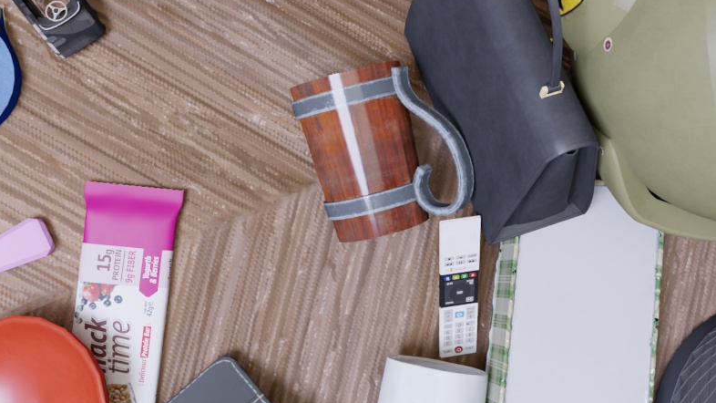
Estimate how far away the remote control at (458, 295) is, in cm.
58.8
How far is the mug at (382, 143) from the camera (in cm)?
57.2
